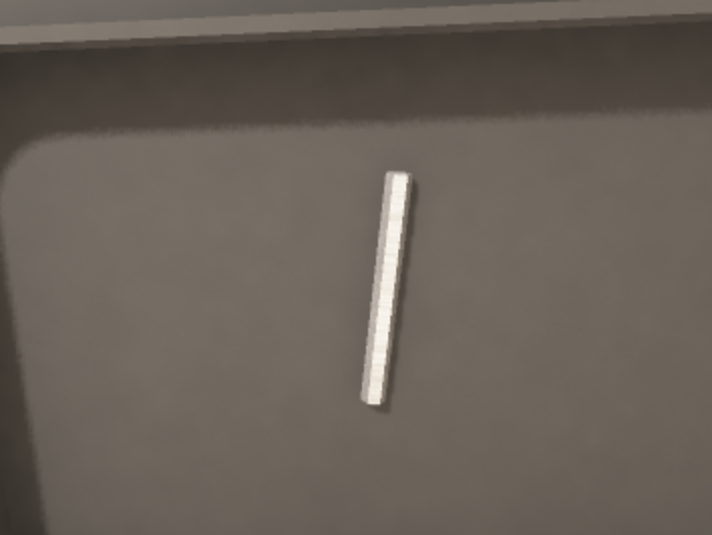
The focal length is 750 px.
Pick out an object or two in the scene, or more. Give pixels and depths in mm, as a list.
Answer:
- tray (554, 334): 227 mm

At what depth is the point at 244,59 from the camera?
0.203 metres

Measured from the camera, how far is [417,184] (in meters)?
0.214

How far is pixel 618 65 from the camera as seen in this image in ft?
0.692

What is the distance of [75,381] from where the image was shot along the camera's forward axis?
0.722ft

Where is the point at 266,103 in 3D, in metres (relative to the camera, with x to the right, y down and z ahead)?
(-0.025, -0.044, 0.206)

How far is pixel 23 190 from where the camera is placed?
207 mm

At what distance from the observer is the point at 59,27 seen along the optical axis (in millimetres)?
172

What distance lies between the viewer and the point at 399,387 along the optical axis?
0.745ft

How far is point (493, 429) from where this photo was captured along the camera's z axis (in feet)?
0.762
